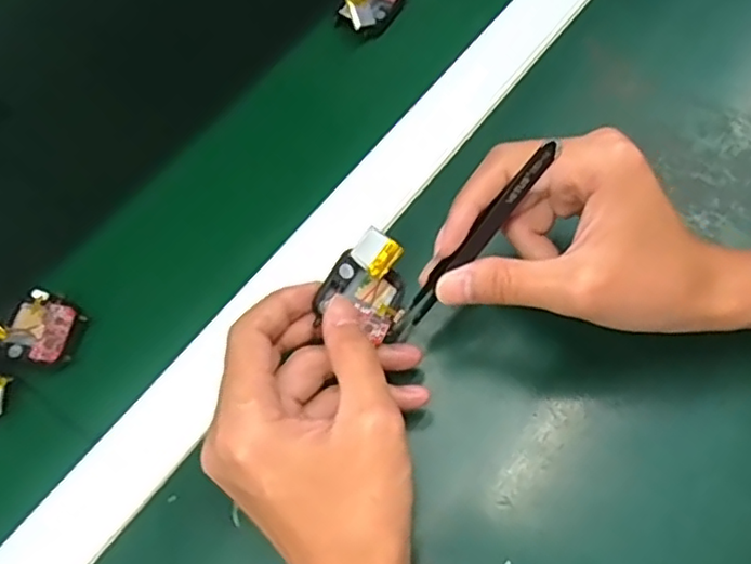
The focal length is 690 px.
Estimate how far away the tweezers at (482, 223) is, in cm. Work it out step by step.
Opposite edges: (558, 141), (405, 322)
Real size parallel to the image plane ≈ 10.6 cm
Apparent size = √((558 - 405)² + (322 - 141)²) = 237 px
Depth = focal length × real size / apparent size = 690 × 10.6 / 237 = 30.9 cm
